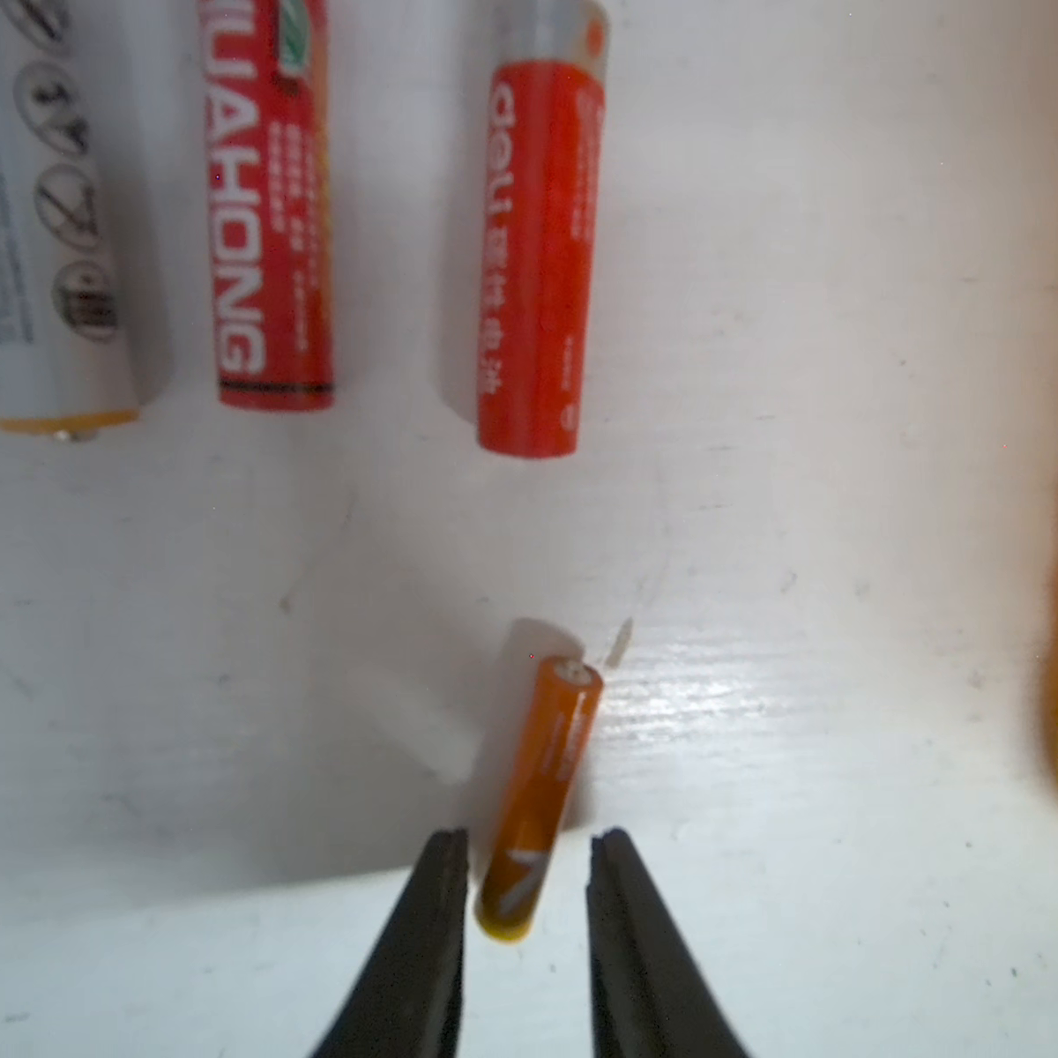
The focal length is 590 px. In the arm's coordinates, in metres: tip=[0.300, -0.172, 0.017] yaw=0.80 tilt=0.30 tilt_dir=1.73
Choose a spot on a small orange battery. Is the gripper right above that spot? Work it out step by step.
Small orange battery: pixel (546, 761)
Going straight down, the gripper lands at: (534, 854)
Error right in the image: about 0.002 m
Error up in the image: about 0.017 m
Image right, in the arm's axes = (cos(yaw), sin(yaw)) = (cos(0.80), sin(0.80)) = (0.697, 0.717)
Image up, in the arm's axes = (-sin(yaw), cos(yaw)) = (-0.717, 0.697)
Move = error right * image right + error up * image up = 0.002 * (0.697, 0.717) + 0.017 * (-0.717, 0.697) = (-0.011, 0.013) m
Target = tip + move = (0.300, -0.172) + (-0.011, 0.013) = (0.289, -0.159) m
Distance to move = sqrt((-0.011)^2 + 0.013^2) = 0.017 m
Lined up (within 0.02 m)? 0.017 < 0.02, so yes
